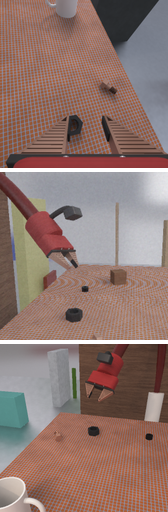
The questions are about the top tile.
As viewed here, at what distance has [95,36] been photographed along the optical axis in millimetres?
364

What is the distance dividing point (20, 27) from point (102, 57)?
27.6 centimetres

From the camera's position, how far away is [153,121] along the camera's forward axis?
1.353 m

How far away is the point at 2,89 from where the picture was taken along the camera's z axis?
23.0 centimetres

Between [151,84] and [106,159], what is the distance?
1.798 m

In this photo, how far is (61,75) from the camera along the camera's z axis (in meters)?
0.279

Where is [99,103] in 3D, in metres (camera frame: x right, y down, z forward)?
(0.038, 0.049, 0.271)

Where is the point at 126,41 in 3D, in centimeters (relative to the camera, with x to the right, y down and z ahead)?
(72.4, -72.3, 184.0)

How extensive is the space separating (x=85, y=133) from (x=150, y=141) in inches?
6.30

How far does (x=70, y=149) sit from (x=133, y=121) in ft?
0.549

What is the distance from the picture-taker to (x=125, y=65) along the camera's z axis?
1623 mm

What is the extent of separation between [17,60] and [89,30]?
254mm

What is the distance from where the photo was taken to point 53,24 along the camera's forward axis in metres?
0.346

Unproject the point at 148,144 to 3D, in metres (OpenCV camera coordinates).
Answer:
(0.049, 0.046, 0.083)

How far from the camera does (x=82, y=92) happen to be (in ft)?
0.891

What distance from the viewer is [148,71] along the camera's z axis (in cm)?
167.7

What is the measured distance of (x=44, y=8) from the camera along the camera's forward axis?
1.209 ft
